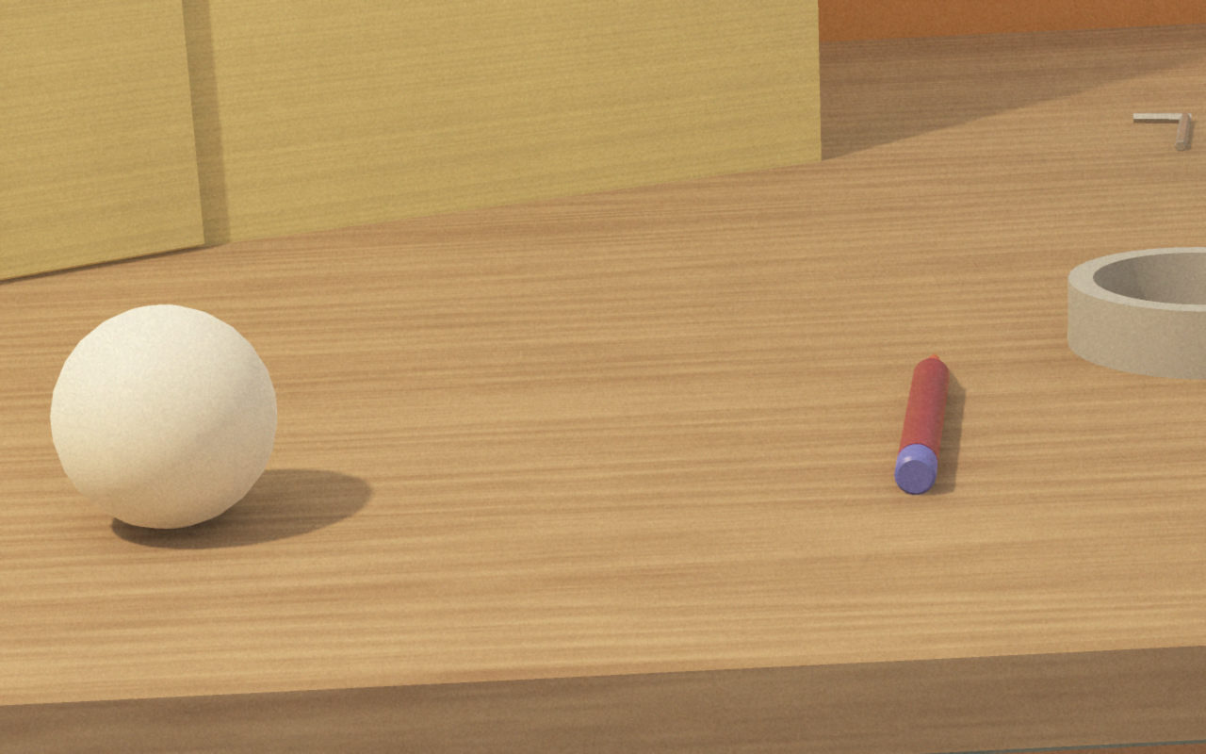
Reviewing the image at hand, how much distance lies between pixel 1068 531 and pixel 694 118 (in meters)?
0.53

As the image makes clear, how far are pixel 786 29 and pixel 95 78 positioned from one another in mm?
343

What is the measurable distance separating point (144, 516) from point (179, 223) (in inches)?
15.31

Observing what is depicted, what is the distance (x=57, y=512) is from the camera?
2.476 feet

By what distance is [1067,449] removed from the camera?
2.522 feet

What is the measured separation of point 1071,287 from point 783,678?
11.73 inches

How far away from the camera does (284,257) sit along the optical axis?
1.07 m

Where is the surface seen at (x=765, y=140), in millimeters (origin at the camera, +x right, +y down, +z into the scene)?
(80, -116, 1206)

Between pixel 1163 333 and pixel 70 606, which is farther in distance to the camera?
pixel 1163 333

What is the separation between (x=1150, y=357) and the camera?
83.9 centimetres

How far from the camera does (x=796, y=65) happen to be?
120.3 centimetres

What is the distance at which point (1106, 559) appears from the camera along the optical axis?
67.5 centimetres

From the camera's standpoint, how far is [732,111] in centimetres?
119.4

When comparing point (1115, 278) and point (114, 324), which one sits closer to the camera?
point (114, 324)

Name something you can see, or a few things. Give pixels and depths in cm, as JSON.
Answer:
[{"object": "ball", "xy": [164, 417], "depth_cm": 69.8}, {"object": "hex key", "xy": [1168, 119], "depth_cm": 127.3}]

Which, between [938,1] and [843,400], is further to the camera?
[938,1]

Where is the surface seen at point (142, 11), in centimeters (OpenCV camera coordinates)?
(-19.8, -15.7, 105.4)

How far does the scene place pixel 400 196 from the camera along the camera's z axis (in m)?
1.13
